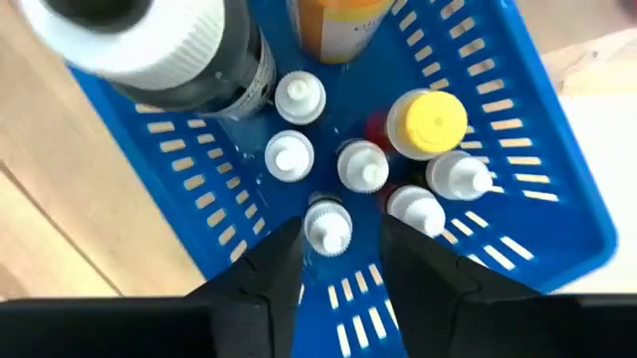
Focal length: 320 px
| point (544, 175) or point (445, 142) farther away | Point (544, 175). |
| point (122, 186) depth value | 0.149 m. |
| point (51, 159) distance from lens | 0.147 m. |
